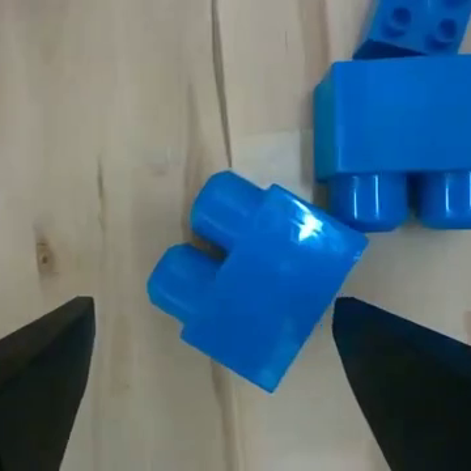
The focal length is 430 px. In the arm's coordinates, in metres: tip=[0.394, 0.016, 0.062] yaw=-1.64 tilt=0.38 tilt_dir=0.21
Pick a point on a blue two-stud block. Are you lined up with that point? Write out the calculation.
Blue two-stud block: pixel (259, 280)
Going straight down, the gripper lands at: (219, 296)
Error right in the picture ≈ 0.014 m
Error up in the picture ≈ 0.005 m
Picture right, in the arm's axes = (cos(yaw), sin(yaw)) = (cos(-1.64), sin(-1.64)) = (-0.069, -0.998)
Picture up, in the arm's axes = (-sin(yaw), cos(yaw)) = (0.998, -0.069)
Move = error right × picture right + error up × picture up = 0.014 × (-0.069, -0.998) + 0.005 × (0.998, -0.069) = (0.004, -0.014) m
New position = tip + move = (0.394, 0.016) + (0.004, -0.014) = (0.398, 0.002) m
Distance to move = √(0.004² + (-0.014)²) = 0.015 m
Lined up (within 0.02 m)? 0.015 < 0.02, so yes
